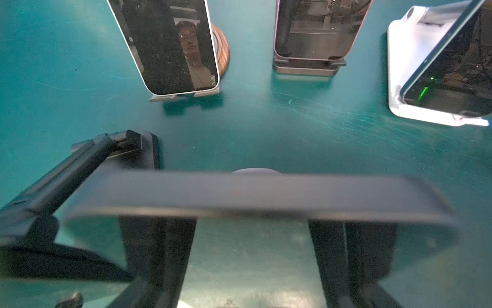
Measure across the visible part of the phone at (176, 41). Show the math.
Real size ≈ 7.2 cm
Endpoints: (129, 49), (212, 36)
Size in the image = sqrt((212 - 129)^2 + (49 - 36)^2) = 84 px
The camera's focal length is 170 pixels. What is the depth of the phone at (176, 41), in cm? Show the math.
Distance from the camera = focal length * real size / size in the image = 170 * 7.2 / 84 = 14.6 cm
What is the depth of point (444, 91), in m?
0.140
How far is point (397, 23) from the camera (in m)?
0.188
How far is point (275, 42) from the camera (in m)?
0.166
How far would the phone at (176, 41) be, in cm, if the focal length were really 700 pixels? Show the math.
Distance from the camera = focal length * real size / size in the image = 700 * 7.2 / 84 = 60.0 cm
